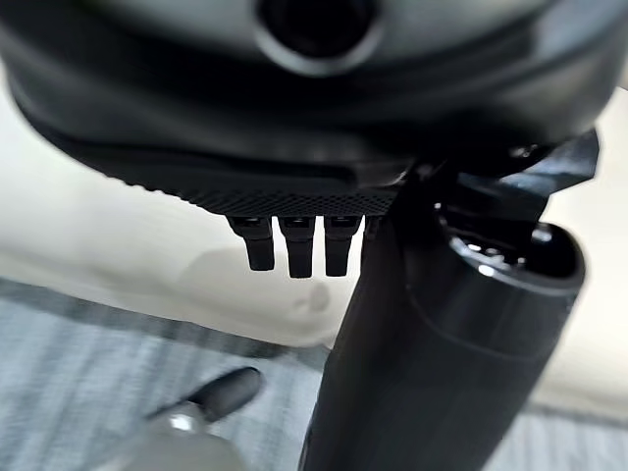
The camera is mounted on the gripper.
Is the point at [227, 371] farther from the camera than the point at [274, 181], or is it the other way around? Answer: the point at [227, 371]
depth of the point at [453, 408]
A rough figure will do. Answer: 66 millimeters
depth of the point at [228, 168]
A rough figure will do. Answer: 63 millimeters
